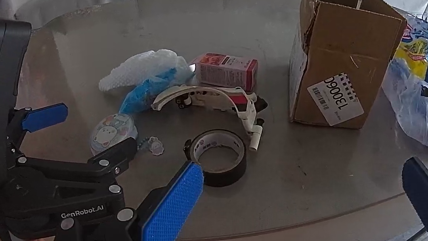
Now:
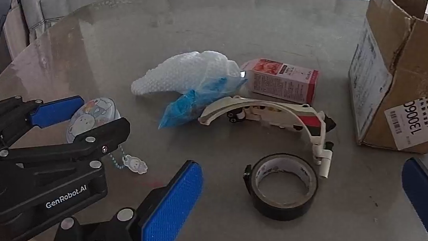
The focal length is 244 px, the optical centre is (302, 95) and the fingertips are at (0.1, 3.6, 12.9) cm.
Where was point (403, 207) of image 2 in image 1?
[330, 176]
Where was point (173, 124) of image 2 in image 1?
[131, 110]
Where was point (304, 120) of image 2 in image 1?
[233, 100]
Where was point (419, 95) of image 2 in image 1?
[338, 71]
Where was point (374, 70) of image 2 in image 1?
[299, 53]
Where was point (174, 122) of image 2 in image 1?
[132, 107]
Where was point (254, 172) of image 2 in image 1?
[192, 145]
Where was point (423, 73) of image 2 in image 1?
[337, 50]
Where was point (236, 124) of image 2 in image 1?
[185, 109]
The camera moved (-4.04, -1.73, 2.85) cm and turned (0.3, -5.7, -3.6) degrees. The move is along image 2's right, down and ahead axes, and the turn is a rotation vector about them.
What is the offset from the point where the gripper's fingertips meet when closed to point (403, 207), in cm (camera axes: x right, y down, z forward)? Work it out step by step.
In image 1: (330, 176)
Lens distortion: too large to triangulate
Estimated depth ≈ 17.2 cm
Right of the camera ≈ 8.2 cm
Down from the camera ≈ 9.2 cm
From the fingertips = (right, down, depth) − fingertips = (8.2, 9.2, 17.2) − (0.1, 3.6, 12.9) = (8.1, 5.6, 4.3) cm
Would closing now pinch that exact spot? no
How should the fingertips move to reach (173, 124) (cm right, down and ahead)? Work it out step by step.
In image 1: (131, 110)
Lens distortion: too large to triangulate
Estimated depth ≈ 19.6 cm
Right of the camera ≈ -11.6 cm
Down from the camera ≈ 2.7 cm
From the fingertips = (right, down, depth) − fingertips = (-11.6, 2.7, 19.6) − (0.1, 3.6, 12.9) = (-11.7, -0.9, 6.7) cm
Would closing now pinch that exact spot? no
